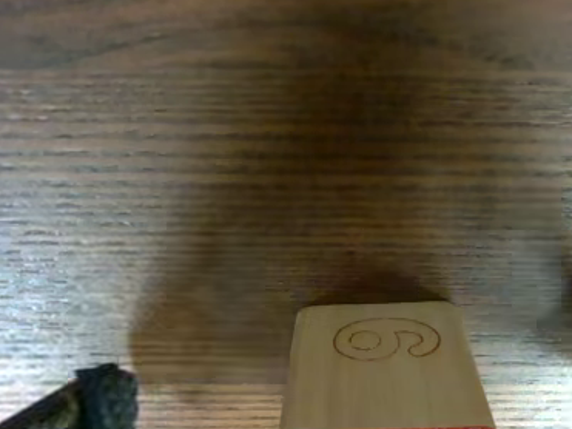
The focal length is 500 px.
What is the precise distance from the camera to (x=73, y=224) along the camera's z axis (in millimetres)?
94

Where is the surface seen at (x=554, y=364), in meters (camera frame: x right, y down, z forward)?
(0.054, 0.031, 0.094)

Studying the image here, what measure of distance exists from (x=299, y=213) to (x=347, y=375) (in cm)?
2.8

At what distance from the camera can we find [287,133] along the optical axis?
8.2 cm

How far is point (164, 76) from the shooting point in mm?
81

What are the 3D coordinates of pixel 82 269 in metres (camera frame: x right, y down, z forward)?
(-0.036, 0.010, 0.098)

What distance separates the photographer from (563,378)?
3.75 inches

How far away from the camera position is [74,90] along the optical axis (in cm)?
8.4

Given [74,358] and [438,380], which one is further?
[74,358]

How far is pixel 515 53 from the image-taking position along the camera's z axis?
72 mm

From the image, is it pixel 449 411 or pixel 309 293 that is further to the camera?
pixel 309 293

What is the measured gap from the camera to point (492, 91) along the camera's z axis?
0.075 m

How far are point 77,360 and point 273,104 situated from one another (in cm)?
6.6

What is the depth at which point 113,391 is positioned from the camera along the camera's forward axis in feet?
0.312

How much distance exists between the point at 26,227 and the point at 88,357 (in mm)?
29

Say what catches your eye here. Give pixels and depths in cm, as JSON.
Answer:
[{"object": "bench", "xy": [364, 88], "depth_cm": 7.8}]

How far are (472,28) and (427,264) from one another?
4.1 cm
